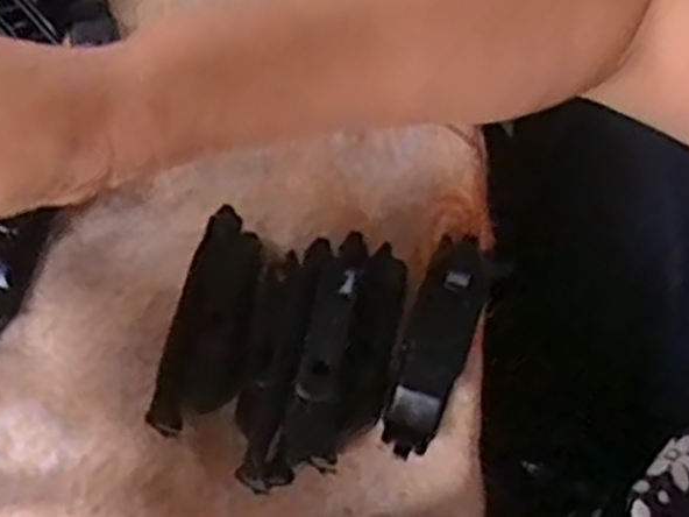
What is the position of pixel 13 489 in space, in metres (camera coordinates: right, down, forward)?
(-0.113, 0.079, 0.299)

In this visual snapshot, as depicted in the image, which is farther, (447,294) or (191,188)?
(191,188)

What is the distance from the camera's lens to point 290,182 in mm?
331

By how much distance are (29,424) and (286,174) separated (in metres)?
0.129

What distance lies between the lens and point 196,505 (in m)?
0.295

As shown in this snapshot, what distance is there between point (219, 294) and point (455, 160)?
10.4cm

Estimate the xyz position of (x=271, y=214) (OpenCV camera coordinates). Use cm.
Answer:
(-2.7, -1.7, 32.9)

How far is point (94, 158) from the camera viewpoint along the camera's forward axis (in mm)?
243

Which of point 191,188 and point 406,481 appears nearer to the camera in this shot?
point 406,481

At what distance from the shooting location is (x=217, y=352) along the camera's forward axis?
0.295m

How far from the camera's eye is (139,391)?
12.28 inches

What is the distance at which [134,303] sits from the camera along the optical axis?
32.3cm

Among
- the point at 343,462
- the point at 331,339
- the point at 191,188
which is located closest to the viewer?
the point at 331,339

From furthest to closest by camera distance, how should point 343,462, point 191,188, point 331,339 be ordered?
point 191,188, point 343,462, point 331,339

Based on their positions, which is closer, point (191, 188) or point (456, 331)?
point (456, 331)

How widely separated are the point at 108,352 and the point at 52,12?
0.449ft

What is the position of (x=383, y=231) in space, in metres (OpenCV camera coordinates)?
(0.015, -0.010, 0.323)

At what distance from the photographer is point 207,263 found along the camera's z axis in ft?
0.984

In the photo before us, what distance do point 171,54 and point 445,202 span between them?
0.405ft

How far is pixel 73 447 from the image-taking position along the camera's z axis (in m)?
0.306

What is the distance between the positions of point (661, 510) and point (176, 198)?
0.694ft

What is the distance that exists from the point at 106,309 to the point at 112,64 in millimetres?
110

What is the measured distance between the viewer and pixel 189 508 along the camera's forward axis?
0.294 meters
